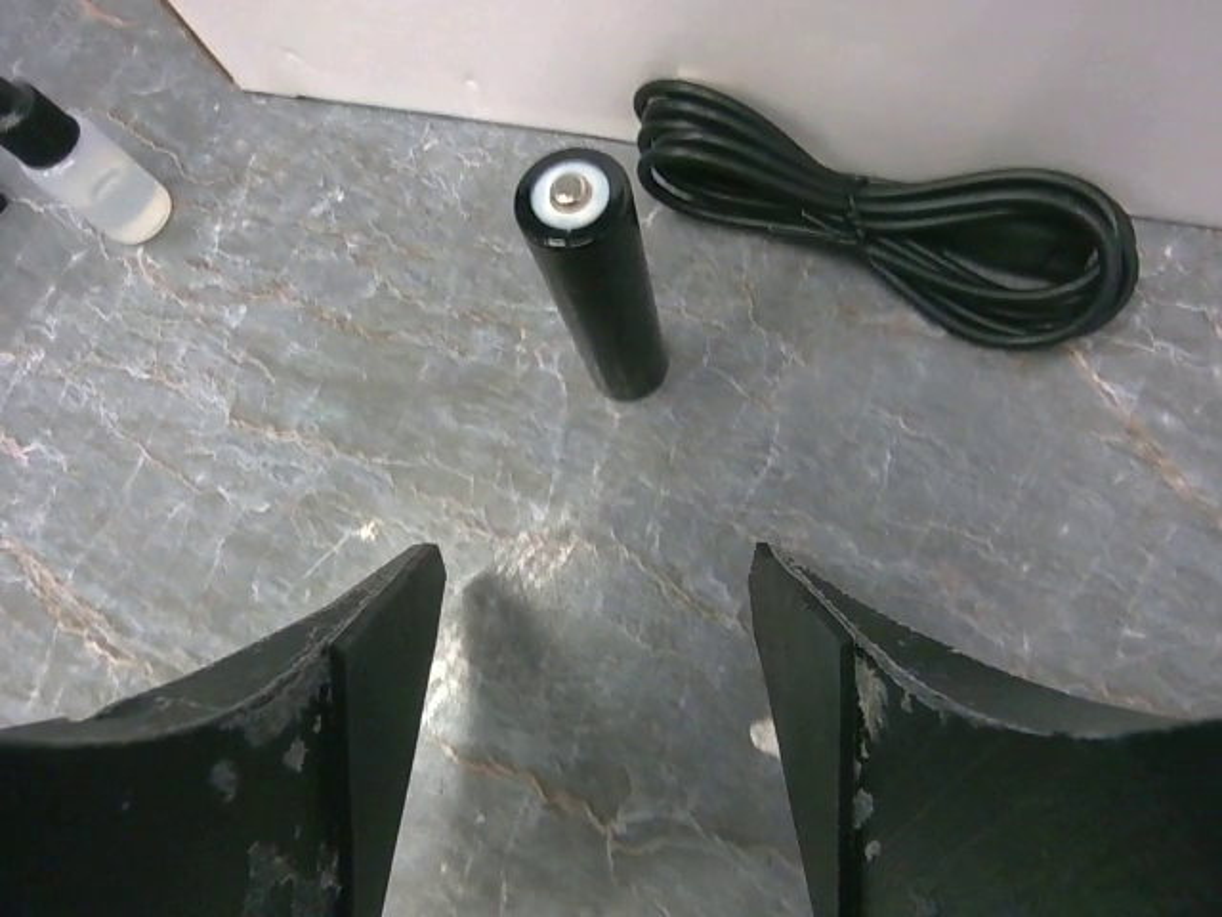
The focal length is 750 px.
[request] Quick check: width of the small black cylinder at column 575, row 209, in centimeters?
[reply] 1.7
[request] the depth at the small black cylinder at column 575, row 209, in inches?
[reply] 4.4
